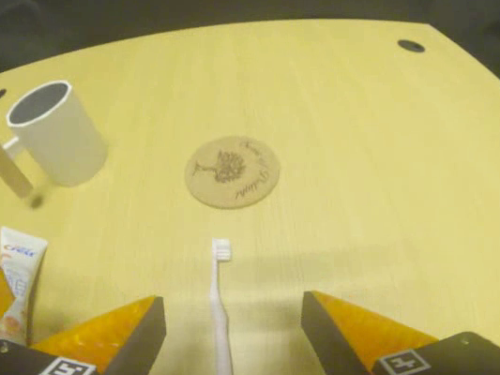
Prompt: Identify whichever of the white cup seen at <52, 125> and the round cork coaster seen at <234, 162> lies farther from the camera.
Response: round cork coaster

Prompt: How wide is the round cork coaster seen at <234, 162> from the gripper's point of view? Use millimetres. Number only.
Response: 92

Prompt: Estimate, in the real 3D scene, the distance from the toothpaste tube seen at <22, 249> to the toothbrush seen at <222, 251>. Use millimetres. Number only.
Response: 197

